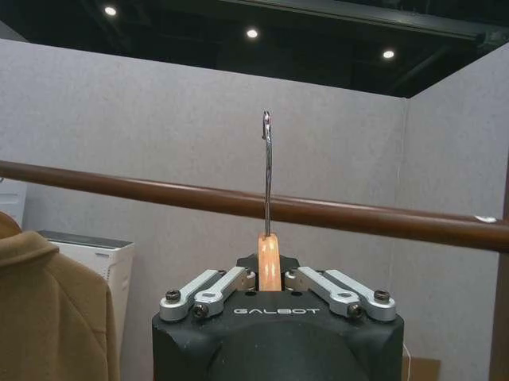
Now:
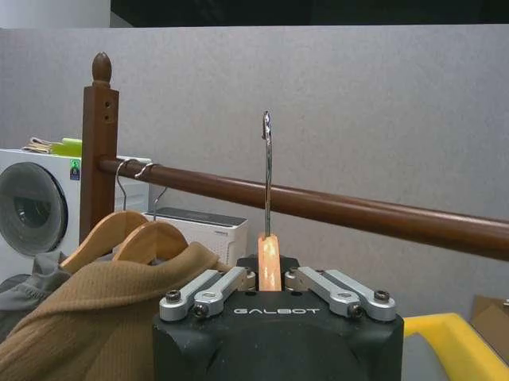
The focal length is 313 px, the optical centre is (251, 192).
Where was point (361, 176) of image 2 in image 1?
hidden
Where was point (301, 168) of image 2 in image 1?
hidden
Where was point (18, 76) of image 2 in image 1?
out of view
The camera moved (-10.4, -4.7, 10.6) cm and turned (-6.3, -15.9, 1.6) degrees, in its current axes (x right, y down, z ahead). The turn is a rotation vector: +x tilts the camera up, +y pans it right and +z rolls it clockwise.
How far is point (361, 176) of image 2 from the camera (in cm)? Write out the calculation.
Match in image 1: hidden, so can't triangulate
Estimated depth ≈ 137.8 cm
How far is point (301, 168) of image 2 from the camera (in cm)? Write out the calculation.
Match in image 1: hidden, so can't triangulate
Estimated depth ≈ 144.1 cm
